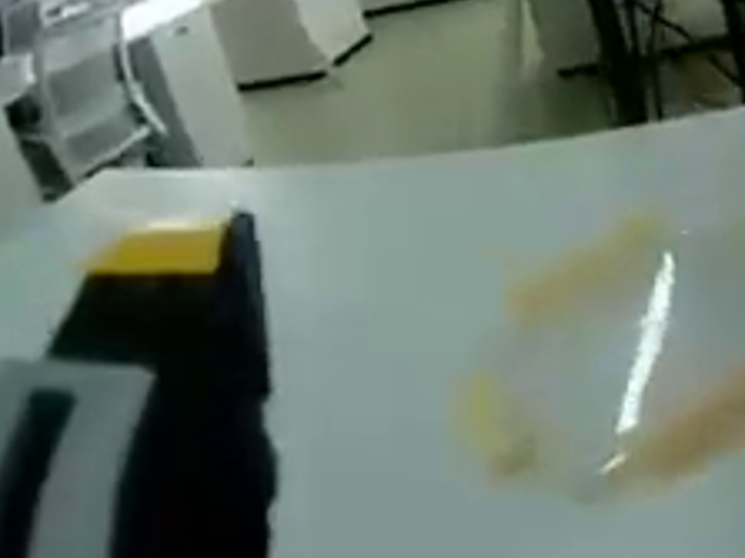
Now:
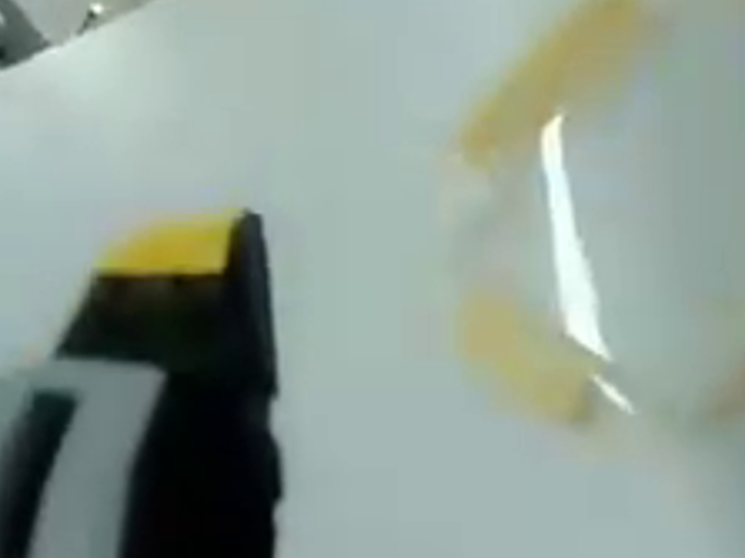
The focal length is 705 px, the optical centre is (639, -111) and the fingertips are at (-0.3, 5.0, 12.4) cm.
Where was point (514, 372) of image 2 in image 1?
[485, 446]
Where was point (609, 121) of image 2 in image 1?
[612, 308]
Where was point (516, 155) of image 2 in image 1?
[542, 316]
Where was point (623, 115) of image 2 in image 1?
[622, 306]
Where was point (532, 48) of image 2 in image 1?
[574, 255]
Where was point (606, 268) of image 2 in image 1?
[573, 392]
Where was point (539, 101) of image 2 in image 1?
[568, 289]
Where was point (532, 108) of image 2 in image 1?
[562, 292]
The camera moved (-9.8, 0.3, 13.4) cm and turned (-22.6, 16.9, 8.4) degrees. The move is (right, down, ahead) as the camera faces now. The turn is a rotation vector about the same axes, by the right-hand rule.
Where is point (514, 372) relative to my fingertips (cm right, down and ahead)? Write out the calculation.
Same point in image 1: (485, 446)
Lens distortion: too large to triangulate
Depth ≈ 21.1 cm
Right of the camera ≈ -4.6 cm
Down from the camera ≈ 17.7 cm
From the fingertips = (right, down, depth) - fingertips = (-4.6, 17.7, 21.1) - (-0.3, 5.0, 12.4) = (-4.3, 12.7, 8.7) cm
Between the fingers? no
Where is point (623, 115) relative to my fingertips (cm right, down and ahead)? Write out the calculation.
Same point in image 1: (622, 306)
Lens distortion: too large to triangulate
Depth ≈ 30.2 cm
Right of the camera ≈ -0.7 cm
Down from the camera ≈ 10.0 cm
From the fingertips = (right, down, depth) - fingertips = (-0.7, 10.0, 30.2) - (-0.3, 5.0, 12.4) = (-0.4, 5.0, 17.8) cm
Between the fingers? no
